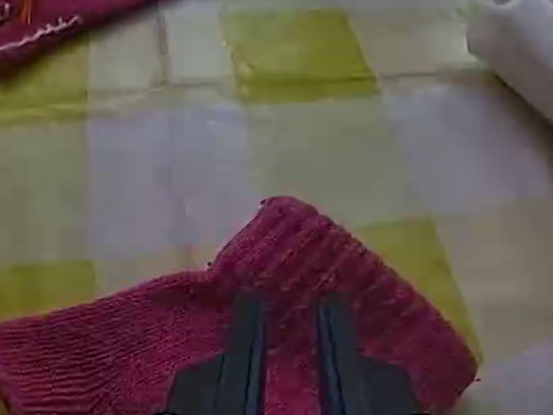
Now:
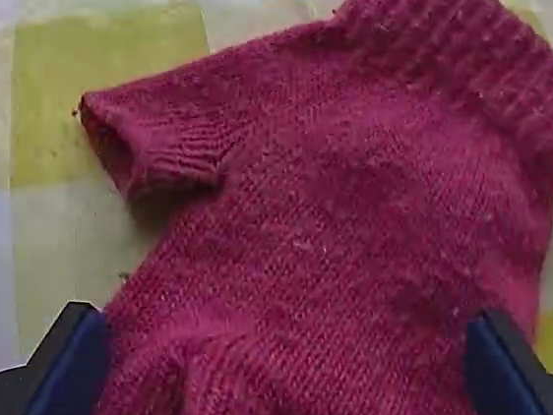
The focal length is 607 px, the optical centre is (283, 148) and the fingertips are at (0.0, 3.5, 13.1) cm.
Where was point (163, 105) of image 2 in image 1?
[39, 358]
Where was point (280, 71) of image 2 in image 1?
[152, 324]
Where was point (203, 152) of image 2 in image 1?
[72, 408]
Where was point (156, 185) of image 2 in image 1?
out of view
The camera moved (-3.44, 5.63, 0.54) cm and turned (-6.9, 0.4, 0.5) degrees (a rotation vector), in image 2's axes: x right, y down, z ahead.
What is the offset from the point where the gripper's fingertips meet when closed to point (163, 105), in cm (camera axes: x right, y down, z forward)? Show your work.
Same point in image 1: (39, 358)
Lens distortion: too large to triangulate
Estimated depth ≈ 14.4 cm
Right of the camera = (x - centre x) × depth / focal length = (163 - 283) × 14.4 / 607 = -2.8 cm
Down from the camera = (y - centre y) × depth / focal length = (105 - 148) × 14.4 / 607 = -1.0 cm
From the fingertips = (right, down, depth) - fingertips = (-2.8, -1.0, 14.4) - (0.0, 3.5, 13.1) = (-2.8, -4.5, 1.3) cm
Between the fingers? no
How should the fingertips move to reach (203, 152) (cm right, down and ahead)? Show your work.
Same point in image 1: (72, 408)
Lens distortion: too large to triangulate
Estimated depth ≈ 13.7 cm
Right of the camera = (x - centre x) × depth / focal length = (203 - 283) × 13.7 / 607 = -1.8 cm
Down from the camera = (y - centre y) × depth / focal length = (152 - 148) × 13.7 / 607 = 0.1 cm
From the fingertips = (right, down, depth) - fingertips = (-1.8, 0.1, 13.7) - (0.0, 3.5, 13.1) = (-1.8, -3.4, 0.6) cm
Between the fingers? no
